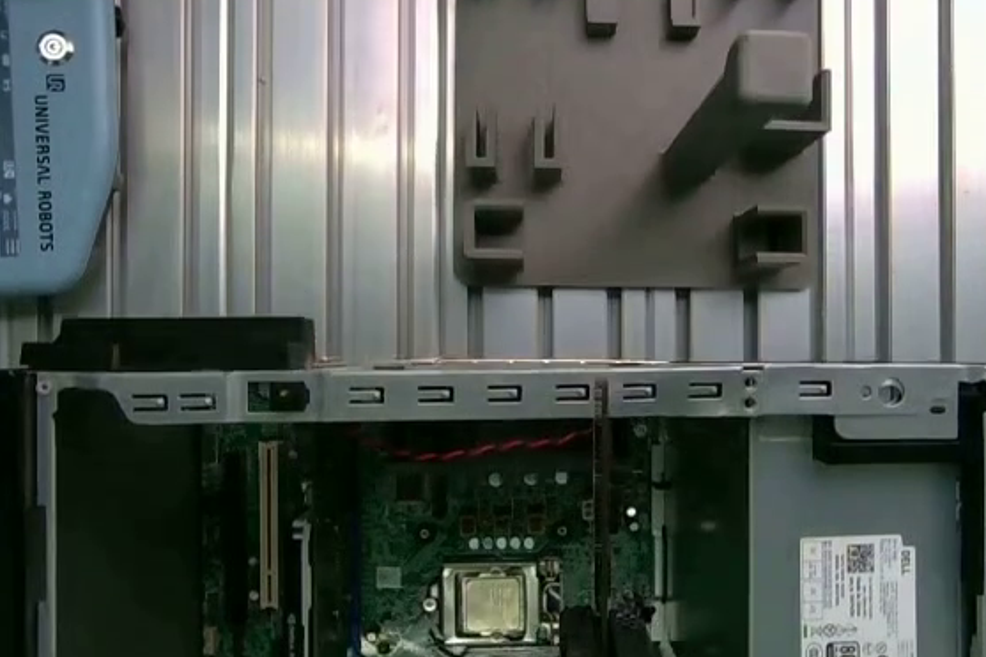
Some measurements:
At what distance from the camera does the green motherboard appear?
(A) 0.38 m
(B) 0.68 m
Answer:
A
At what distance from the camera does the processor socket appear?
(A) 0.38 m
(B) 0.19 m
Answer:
A
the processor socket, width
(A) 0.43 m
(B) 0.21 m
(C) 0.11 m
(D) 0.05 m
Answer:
D
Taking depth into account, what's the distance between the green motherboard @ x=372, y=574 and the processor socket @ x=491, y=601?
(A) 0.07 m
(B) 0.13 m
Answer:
A
